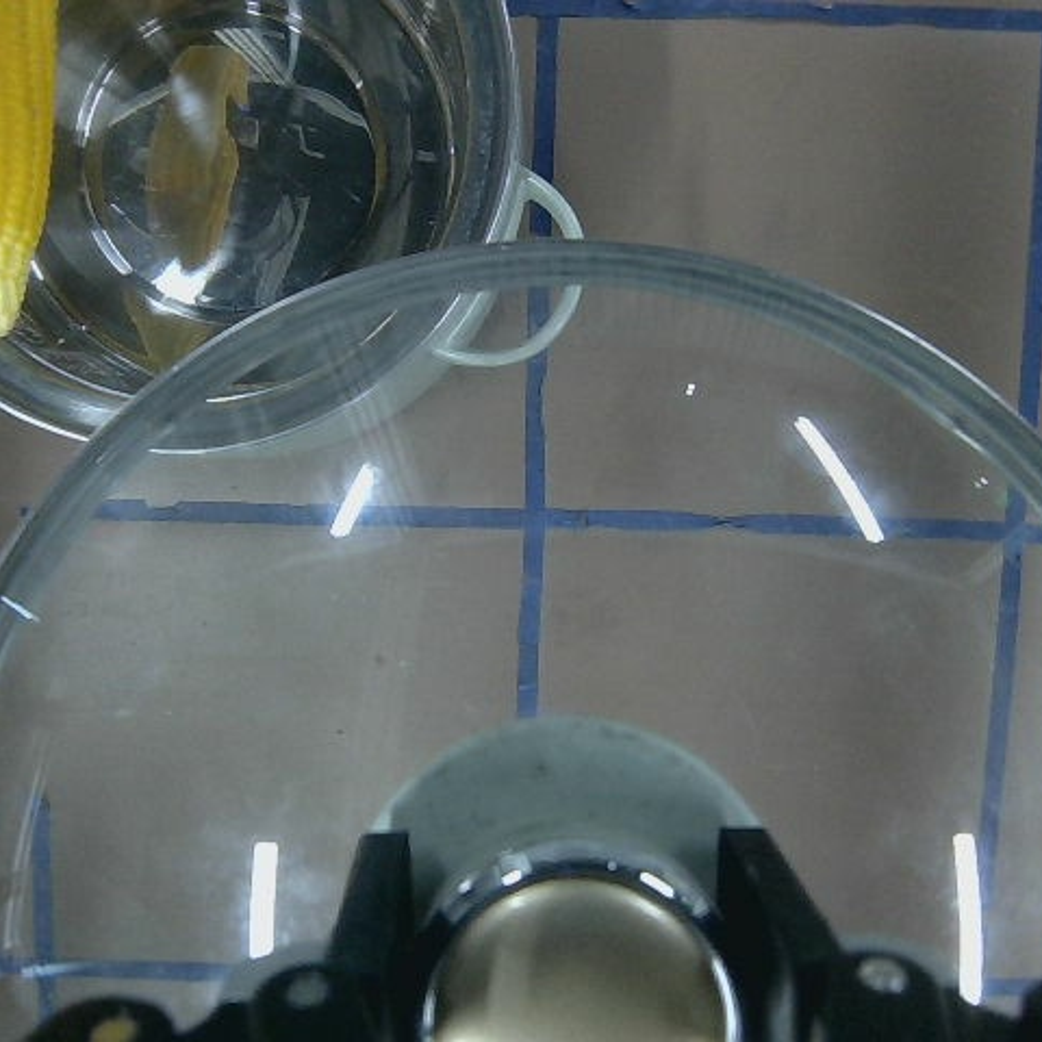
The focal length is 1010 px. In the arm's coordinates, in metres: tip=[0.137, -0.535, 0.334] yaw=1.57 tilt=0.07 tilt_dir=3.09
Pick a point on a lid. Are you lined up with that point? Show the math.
Lid: at (741, 526)
Where the gripper would land: (562, 884)
Offset right in the picture ~ 0.111 m
Offset up in the picture ~ 0.039 m
Picture right, in the arm's axes = (cos(yaw), sin(yaw)) = (cos(1.57), sin(1.57)) = (0.001, 1.000)
Picture up, in the arm's axes = (-sin(yaw), cos(yaw)) = (-1.000, 0.001)
Move = offset right * picture right + offset up * picture up = 0.111 * (0.001, 1.000) + 0.039 * (-1.000, 0.001) = (-0.039, 0.111) m
New position = tip + move = (0.137, -0.535) + (-0.039, 0.111) = (0.098, -0.424) m
Length of the move = sqrt((-0.039)**2 + 0.111**2) = 0.118 m
Lined up (within 0.02 m)? 0.118 >= 0.02, so no
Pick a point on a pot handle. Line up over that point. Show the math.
Pot handle: at (539, 194)
Where the gripper would land: (562, 884)
Offset right in the picture ~ 0.009 m (as if seen from straight overhead; perspective puts the point's pixel left of the landing spot)
Offset up in the picture ~ 0.166 m
Picture right, in the arm's axes = (cos(yaw), sin(yaw)) = (cos(1.57), sin(1.57)) = (0.001, 1.000)
Picture up, in the arm's axes = (-sin(yaw), cos(yaw)) = (-1.000, 0.001)
Move = offset right * picture right + offset up * picture up = 0.009 * (0.001, 1.000) + 0.166 * (-1.000, 0.001) = (-0.166, 0.009) m
New position = tip + move = (0.137, -0.535) + (-0.166, 0.009) = (-0.029, -0.526) m
Length of the move = sqrt((-0.166)**2 + 0.009**2) = 0.166 m
Already lined up (within 0.02 m)? 0.166 >= 0.02, so no
